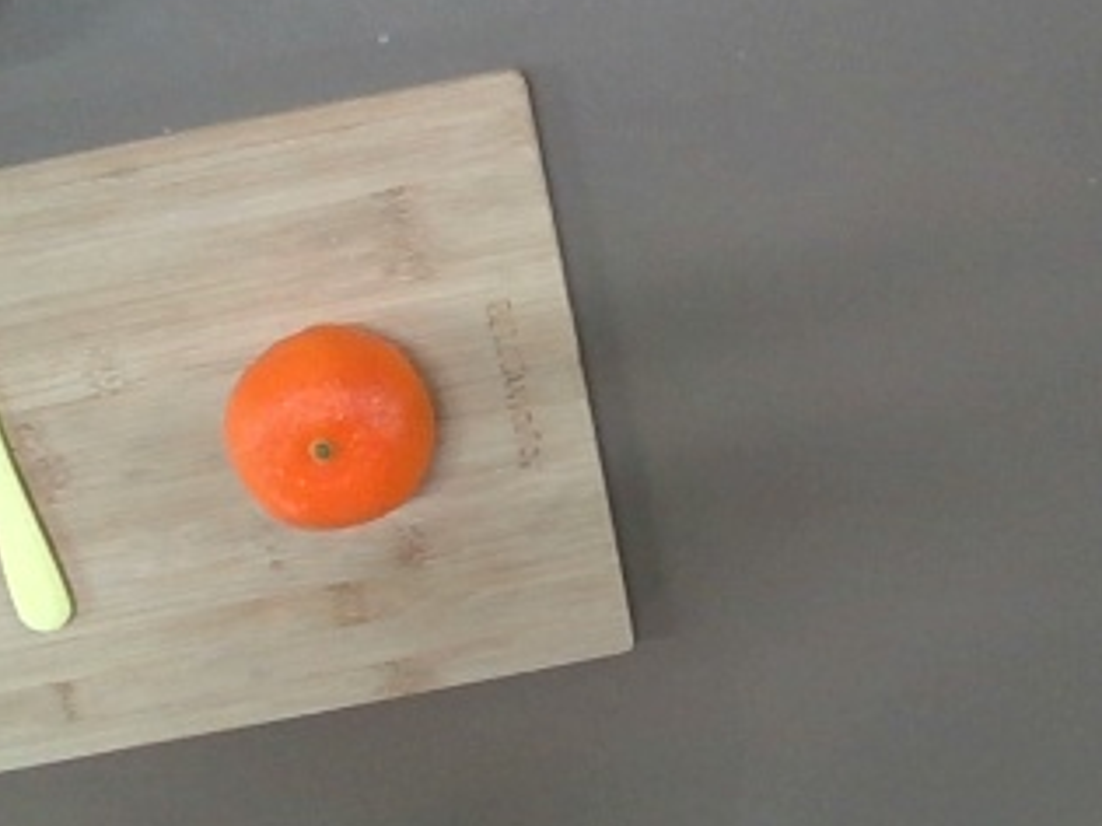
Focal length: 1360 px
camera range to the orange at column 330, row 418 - 47.1 cm
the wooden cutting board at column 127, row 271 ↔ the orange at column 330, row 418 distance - 10.6 cm
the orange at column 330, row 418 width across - 7.3 cm
